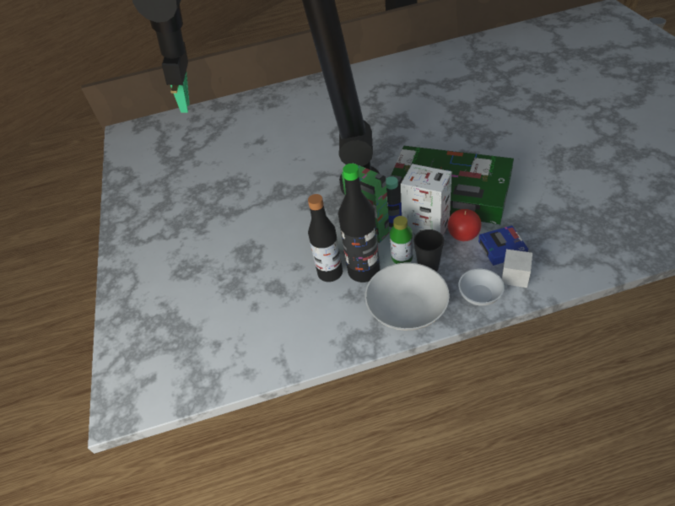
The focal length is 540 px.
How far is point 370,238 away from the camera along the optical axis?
112.7 cm

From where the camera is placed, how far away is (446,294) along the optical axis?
44.13 inches

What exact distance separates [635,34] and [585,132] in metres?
0.590

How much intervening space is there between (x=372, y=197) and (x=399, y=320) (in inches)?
10.87

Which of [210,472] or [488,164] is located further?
[210,472]

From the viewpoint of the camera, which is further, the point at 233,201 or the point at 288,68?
the point at 288,68

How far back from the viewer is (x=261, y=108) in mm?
1761

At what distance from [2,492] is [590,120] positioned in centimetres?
206.9

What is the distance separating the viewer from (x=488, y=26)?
191.8 centimetres

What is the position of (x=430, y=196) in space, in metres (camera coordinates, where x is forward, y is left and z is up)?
(1.173, -0.203, 0.124)

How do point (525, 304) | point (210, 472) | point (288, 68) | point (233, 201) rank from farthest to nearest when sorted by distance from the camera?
point (288, 68), point (210, 472), point (233, 201), point (525, 304)

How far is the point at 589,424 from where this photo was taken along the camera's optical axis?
157.1 centimetres

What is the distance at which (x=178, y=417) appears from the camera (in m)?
1.053

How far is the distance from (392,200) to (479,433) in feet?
2.604

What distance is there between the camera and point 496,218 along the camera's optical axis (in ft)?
4.190

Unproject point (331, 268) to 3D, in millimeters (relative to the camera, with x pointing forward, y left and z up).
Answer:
(1201, 14, -35)

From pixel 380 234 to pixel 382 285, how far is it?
0.150 metres

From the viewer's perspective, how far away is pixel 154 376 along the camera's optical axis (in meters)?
1.122

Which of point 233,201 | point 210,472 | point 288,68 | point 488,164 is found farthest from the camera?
point 288,68

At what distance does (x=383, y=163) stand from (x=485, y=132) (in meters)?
0.311

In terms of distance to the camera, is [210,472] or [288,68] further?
[288,68]

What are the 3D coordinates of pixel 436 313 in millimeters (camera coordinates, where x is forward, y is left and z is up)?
(1118, -206, -126)

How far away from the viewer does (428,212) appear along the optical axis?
1212 millimetres
